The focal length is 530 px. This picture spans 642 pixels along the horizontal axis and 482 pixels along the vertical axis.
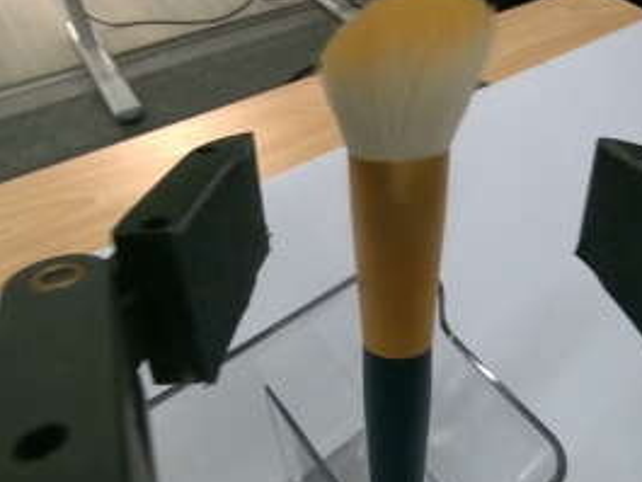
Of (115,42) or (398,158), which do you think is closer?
(398,158)

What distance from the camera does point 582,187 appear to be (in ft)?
0.94

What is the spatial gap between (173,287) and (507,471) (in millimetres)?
103

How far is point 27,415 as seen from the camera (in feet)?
0.19

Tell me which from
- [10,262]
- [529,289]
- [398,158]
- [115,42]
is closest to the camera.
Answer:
[398,158]

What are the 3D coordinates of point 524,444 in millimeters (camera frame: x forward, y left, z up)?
(122, -49, -49)

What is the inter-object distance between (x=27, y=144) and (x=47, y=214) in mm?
1178

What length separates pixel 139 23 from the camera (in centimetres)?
169.5

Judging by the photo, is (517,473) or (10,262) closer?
(517,473)

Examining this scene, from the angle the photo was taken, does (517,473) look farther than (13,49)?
No

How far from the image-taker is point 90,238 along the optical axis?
299 millimetres

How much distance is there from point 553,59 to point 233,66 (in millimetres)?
1290

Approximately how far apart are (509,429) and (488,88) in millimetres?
285

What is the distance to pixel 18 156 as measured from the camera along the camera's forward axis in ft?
4.30

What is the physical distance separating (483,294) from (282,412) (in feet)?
0.47

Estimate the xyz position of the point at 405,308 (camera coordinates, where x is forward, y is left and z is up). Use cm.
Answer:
(11.4, -1.9, -1.5)

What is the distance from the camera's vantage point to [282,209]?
28.4cm

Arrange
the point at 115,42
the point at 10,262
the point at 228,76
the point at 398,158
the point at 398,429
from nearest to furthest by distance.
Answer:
1. the point at 398,158
2. the point at 398,429
3. the point at 10,262
4. the point at 228,76
5. the point at 115,42

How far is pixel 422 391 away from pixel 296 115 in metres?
0.28

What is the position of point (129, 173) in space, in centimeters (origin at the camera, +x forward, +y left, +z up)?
(33.3, 11.3, 4.1)

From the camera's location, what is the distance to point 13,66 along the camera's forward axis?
1.55 m

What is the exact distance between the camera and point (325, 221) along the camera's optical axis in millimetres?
277

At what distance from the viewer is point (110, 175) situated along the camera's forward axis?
1.087 ft
